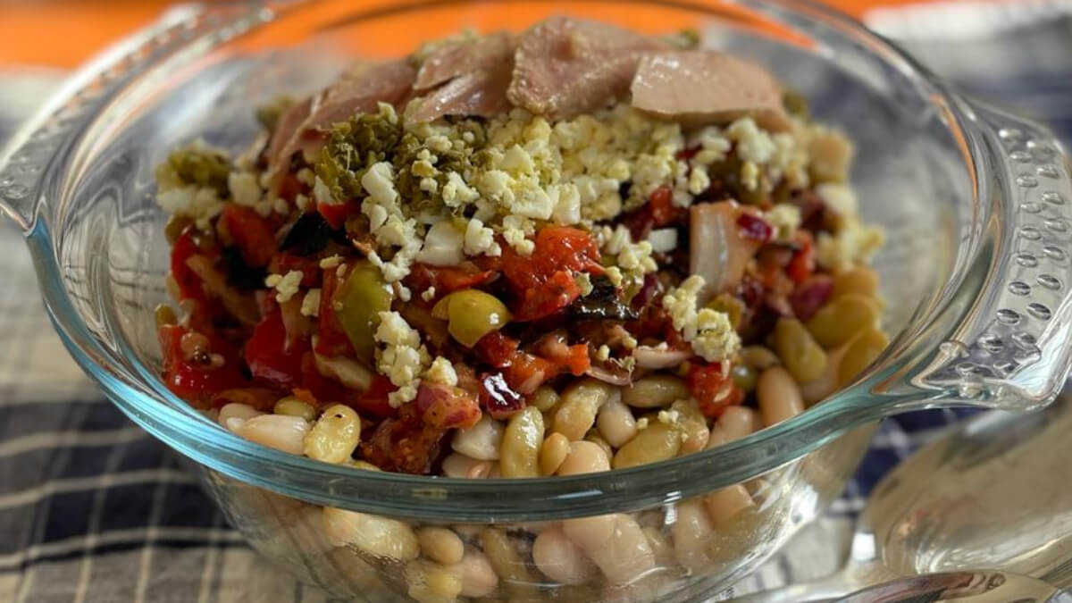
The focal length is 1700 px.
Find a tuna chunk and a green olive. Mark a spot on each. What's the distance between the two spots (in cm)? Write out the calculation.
Tuna chunk: pixel (707, 89), depth ≈ 40.5 cm
Green olive: pixel (363, 307), depth ≈ 36.2 cm
Offset across the image ≈ 9.4 cm
Depth offset = 40.5 - 36.2 = 4.3 cm
Straight-line distance = √(offset across the image² + depth offset²) = √(9.4² + 4.3²) = 10.3 cm
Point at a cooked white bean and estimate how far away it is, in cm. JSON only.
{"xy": [370, 533], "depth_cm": 35.1}
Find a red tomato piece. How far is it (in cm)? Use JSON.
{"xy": [196, 374], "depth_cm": 38.4}
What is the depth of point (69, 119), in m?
0.431
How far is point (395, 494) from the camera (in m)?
0.330
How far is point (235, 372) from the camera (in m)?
0.392
